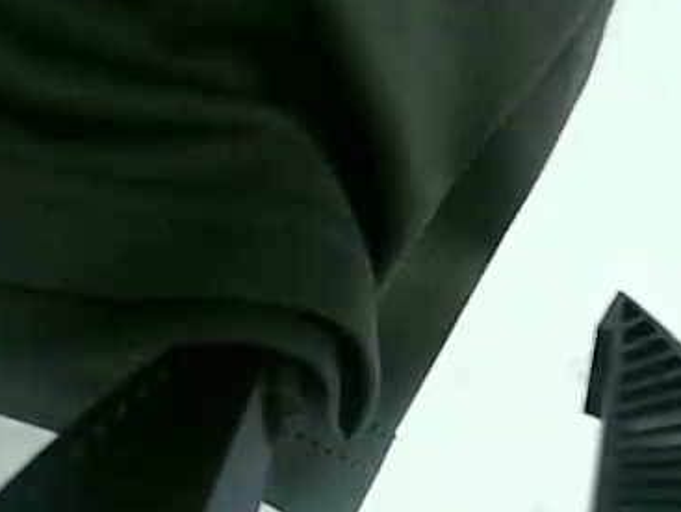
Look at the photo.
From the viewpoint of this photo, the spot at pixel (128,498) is 3.5 inches away.
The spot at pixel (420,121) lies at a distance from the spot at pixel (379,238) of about 0.8 inches.
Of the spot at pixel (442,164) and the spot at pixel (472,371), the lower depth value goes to the spot at pixel (442,164).
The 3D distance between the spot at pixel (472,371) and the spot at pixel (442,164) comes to 1.6 inches.
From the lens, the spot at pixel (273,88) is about 4.8 inches away.
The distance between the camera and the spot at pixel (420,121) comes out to 4.8 inches.
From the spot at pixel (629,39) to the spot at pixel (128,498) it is 4.2 inches.
